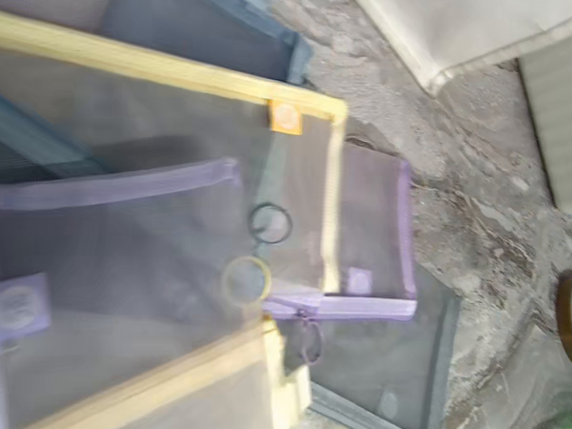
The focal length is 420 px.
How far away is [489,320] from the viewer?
0.36m

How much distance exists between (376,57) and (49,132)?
0.23 m

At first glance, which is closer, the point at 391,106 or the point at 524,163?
the point at 391,106

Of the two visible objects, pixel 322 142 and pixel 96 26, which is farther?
pixel 322 142

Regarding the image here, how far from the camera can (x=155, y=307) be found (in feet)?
0.67

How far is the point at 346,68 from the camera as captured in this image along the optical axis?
296 mm

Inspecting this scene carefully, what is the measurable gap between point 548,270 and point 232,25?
0.38 m

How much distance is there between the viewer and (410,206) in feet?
1.04

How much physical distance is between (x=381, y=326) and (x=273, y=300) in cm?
9.7

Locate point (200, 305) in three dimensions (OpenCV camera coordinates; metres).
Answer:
(-0.040, 0.040, 0.215)

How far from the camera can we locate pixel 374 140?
0.31 meters

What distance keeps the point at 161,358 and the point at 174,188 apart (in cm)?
7.2

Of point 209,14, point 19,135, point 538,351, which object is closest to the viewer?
point 19,135

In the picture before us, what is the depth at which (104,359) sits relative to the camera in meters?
0.19

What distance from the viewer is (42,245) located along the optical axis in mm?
181

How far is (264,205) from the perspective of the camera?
23.9 centimetres

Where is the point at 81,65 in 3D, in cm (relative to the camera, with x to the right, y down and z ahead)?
(-9.7, -6.7, 20.0)

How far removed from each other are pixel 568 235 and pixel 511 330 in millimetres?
150

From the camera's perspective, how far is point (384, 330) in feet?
0.98

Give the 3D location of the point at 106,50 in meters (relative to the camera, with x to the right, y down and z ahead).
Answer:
(-0.085, -0.074, 0.198)

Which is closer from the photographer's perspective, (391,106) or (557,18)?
(557,18)

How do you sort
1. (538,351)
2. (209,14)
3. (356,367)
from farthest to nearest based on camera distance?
(538,351)
(356,367)
(209,14)

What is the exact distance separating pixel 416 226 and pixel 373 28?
0.501 feet
